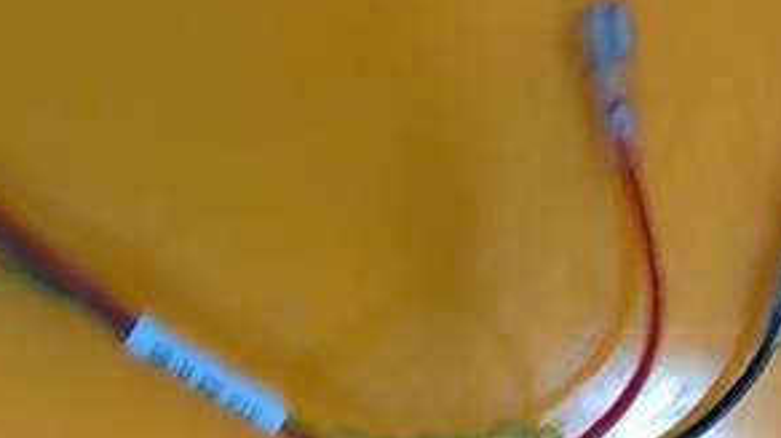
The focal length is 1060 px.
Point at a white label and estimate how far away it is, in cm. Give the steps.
Location: (185, 364)
Edge pixels: (131, 330), (285, 421)
Size in pixels = sqrt((285 - 131)^2 + (421 - 330)^2) = 179 px
True size ≈ 2.5 cm
Depth = focal length * true size / size in pixels = 1060 * 2.5 / 179 = 14.8 cm
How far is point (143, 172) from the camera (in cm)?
14.0
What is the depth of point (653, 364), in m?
0.149
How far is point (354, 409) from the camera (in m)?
0.149
